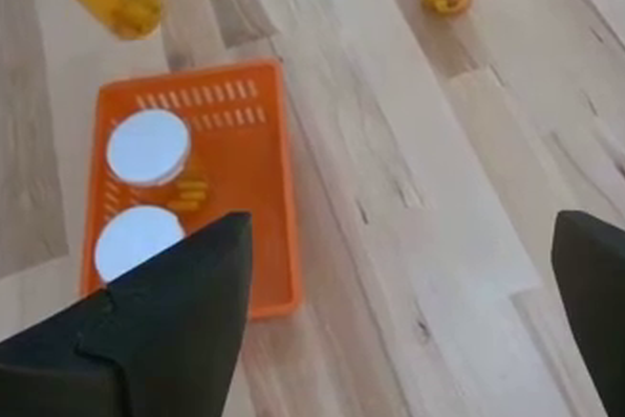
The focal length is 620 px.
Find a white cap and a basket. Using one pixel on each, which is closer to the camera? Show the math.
White cap: at (142, 232), depth ~ 31.6 cm
Basket: at (226, 98), depth ~ 39.2 cm
Depths: 31.6 < 39.2
Closer to the camera: white cap
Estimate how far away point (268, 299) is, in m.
0.359
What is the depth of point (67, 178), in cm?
41.2
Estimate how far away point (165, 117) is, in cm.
34.8
